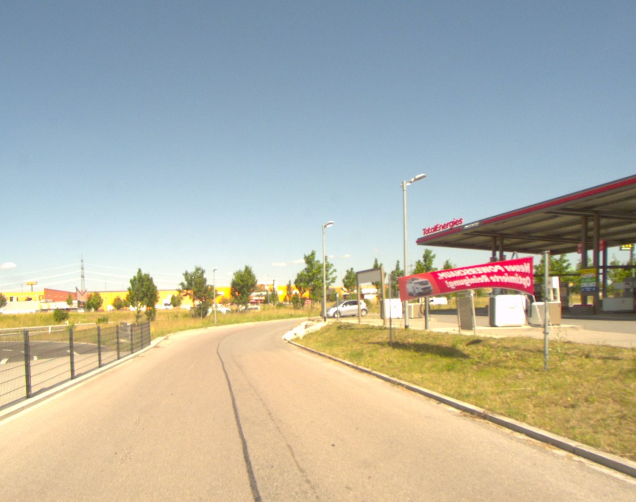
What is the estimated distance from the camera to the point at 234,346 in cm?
2060

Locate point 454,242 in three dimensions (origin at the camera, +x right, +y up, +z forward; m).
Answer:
(10.57, 0.39, 38.73)

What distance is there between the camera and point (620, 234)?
34429 millimetres

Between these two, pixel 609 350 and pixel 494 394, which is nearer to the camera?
pixel 494 394

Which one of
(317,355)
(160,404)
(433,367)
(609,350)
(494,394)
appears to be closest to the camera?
(160,404)

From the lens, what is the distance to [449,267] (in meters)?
56.8

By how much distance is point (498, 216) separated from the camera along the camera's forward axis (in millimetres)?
30146

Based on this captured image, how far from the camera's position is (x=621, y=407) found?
6.16 m

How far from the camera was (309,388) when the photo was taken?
359 inches

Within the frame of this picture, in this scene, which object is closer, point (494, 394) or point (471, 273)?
point (494, 394)

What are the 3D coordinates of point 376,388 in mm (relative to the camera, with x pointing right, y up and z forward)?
(1163, -2911, 9043)

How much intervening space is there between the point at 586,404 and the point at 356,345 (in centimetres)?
905

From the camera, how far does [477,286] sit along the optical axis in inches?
412

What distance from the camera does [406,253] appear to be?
14888 mm

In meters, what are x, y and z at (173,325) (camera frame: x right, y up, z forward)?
(-11.80, -5.92, 32.07)

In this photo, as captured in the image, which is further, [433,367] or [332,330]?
[332,330]

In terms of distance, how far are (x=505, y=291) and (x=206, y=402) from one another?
6.52 metres

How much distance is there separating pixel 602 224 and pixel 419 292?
2431 cm

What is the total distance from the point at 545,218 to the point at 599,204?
3.51 meters

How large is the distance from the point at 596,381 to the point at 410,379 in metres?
3.12

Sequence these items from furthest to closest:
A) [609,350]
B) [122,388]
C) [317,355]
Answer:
[317,355] > [609,350] > [122,388]

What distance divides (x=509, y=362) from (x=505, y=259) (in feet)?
84.8

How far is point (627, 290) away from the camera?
2820 cm
